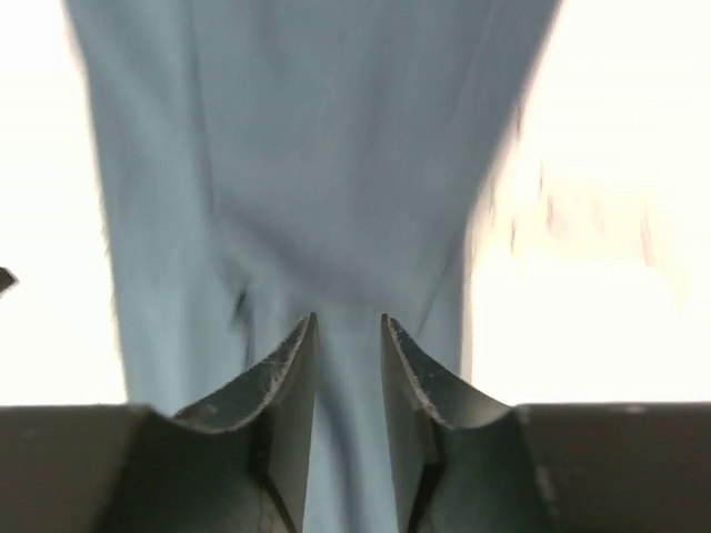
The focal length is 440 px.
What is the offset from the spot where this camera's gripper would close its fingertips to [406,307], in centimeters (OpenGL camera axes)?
(2.7, 0.2, -5.7)

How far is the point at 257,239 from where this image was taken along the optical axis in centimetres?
23.8

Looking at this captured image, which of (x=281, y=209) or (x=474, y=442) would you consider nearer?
(x=474, y=442)

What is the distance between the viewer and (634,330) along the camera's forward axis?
16.4 centimetres

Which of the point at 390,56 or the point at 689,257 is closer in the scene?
the point at 689,257

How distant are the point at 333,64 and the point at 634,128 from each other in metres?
0.125

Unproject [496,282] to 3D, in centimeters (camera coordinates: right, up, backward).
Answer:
(6.1, -0.6, -18.4)

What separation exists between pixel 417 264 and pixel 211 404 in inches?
5.32

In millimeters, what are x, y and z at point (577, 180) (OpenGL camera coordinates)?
(84, 33, -163)

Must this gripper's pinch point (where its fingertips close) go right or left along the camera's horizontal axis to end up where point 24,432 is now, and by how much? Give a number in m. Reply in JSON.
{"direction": "left", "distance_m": 0.023}

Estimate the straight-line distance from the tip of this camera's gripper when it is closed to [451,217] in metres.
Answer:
0.072

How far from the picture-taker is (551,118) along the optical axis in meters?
0.162

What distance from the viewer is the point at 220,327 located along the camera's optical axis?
0.871ft

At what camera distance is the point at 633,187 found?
0.508 feet

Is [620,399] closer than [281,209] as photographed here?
Yes

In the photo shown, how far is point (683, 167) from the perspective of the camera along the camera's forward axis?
5.79 inches

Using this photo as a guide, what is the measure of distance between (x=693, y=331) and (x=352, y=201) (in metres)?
0.145

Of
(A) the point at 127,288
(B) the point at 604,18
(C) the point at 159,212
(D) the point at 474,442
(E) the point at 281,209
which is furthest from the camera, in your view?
(A) the point at 127,288

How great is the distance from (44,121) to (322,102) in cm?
22.7

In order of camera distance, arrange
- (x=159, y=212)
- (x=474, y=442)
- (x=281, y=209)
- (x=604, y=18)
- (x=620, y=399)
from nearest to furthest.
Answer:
1. (x=474, y=442)
2. (x=604, y=18)
3. (x=620, y=399)
4. (x=281, y=209)
5. (x=159, y=212)

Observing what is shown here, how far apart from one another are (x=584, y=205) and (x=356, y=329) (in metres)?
0.117

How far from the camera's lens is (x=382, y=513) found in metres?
0.239

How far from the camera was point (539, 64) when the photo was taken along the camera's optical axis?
0.526 feet

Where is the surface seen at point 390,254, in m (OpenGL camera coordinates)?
(0.017, 0.006, -0.204)

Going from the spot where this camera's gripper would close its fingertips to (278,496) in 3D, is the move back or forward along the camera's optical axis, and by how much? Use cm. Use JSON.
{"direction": "back", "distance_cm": 7.8}

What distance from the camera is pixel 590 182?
161 millimetres

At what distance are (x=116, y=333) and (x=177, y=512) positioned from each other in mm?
319
